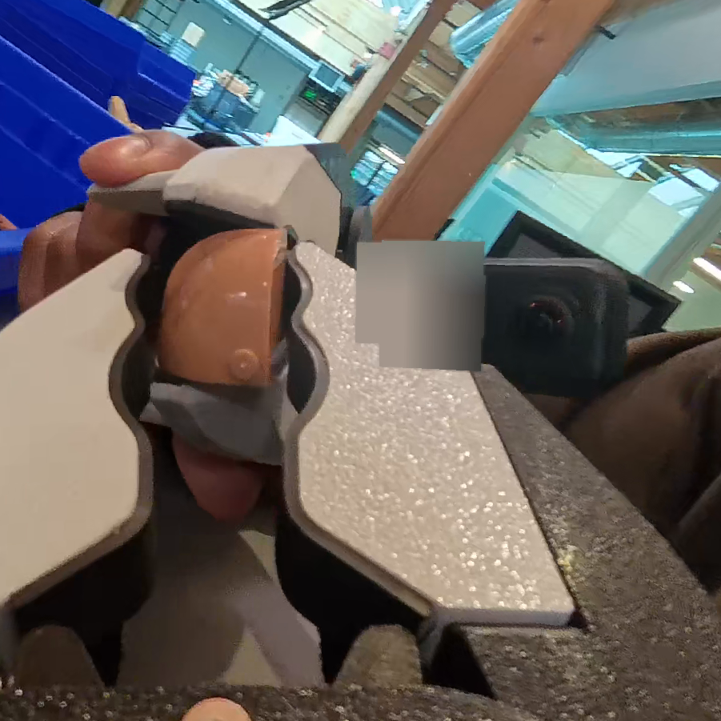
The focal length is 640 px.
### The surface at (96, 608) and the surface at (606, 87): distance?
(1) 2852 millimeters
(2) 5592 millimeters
2

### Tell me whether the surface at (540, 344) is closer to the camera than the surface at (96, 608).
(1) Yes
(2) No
2

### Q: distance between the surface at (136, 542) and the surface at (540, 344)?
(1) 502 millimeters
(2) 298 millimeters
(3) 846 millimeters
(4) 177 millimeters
4

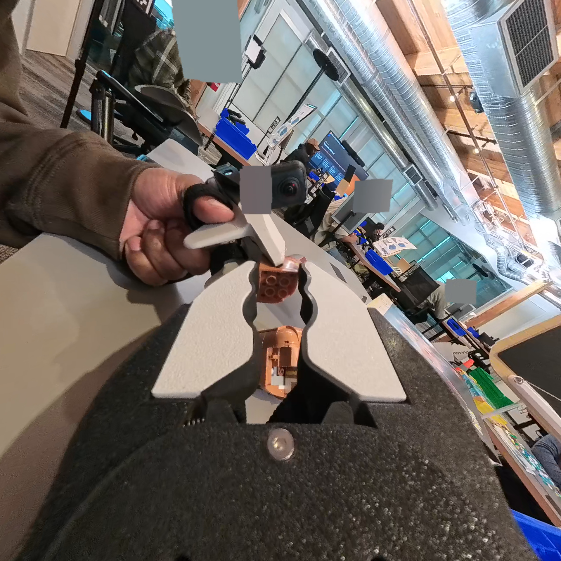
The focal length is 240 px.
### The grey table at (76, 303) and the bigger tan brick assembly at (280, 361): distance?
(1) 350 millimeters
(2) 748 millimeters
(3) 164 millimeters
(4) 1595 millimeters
3

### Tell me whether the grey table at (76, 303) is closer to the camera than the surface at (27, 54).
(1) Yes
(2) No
1

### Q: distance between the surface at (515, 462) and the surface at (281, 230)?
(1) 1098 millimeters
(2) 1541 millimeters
2

